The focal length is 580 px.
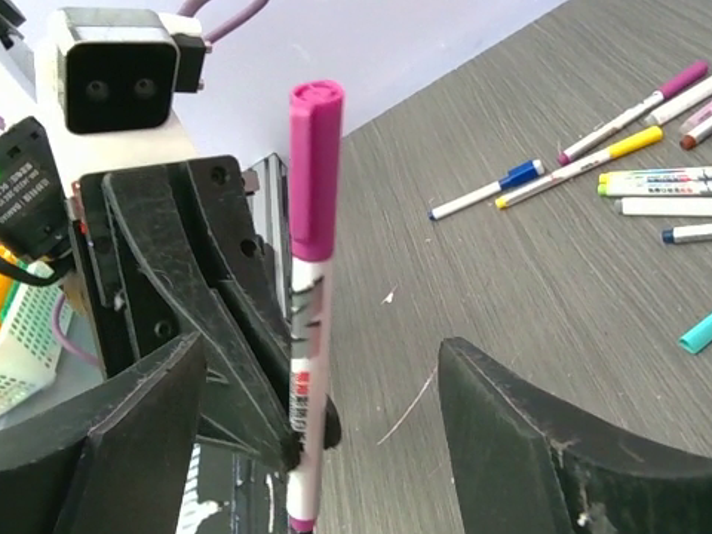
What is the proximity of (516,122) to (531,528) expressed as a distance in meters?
0.573

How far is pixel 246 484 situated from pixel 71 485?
0.440 m

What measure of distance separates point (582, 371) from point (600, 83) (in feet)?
1.052

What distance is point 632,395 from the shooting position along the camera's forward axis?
1.208 ft

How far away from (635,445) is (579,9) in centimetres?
71.7

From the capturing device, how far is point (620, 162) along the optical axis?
19.63 inches

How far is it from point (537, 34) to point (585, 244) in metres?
0.347

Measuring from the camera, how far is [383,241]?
59.7cm

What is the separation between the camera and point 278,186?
79.1cm

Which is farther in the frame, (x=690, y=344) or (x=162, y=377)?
(x=690, y=344)

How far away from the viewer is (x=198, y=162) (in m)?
0.224

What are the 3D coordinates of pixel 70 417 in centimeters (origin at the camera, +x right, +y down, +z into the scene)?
(-4.4, 2.3, 8.7)

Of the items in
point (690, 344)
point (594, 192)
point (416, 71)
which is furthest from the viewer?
point (416, 71)

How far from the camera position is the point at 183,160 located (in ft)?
0.731

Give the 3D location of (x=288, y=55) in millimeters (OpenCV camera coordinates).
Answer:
(-88, -276, 760)

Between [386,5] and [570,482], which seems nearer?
[570,482]

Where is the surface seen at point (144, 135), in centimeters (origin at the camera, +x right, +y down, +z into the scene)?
(-8.7, -5.4, 23.7)

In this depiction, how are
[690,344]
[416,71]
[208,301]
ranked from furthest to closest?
[416,71]
[690,344]
[208,301]

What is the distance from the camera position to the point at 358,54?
769 millimetres

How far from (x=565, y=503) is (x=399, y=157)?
0.631 m

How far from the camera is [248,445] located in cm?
18.5

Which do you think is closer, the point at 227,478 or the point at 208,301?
the point at 208,301

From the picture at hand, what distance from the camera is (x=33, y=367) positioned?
2.428 ft
